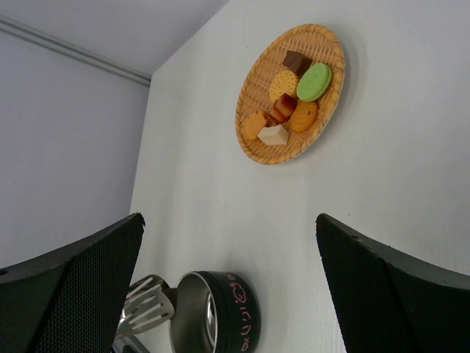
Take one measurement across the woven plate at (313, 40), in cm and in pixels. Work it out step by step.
Actual size ≈ 17.5 cm
Edge pixels: (251, 158), (328, 30)
Size in the image = √((328 - 251)² + (158 - 30)²) = 149 px
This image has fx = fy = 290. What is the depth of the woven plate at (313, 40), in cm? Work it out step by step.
Distance from the camera = focal length · actual size / size in the image = 290 · 17.5 / 149 = 34.1 cm
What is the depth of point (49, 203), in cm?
76.4
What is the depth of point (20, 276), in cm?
7.1
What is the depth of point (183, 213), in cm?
55.8
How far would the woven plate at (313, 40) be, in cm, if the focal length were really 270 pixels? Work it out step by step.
Distance from the camera = focal length · actual size / size in the image = 270 · 17.5 / 149 = 31.7 cm
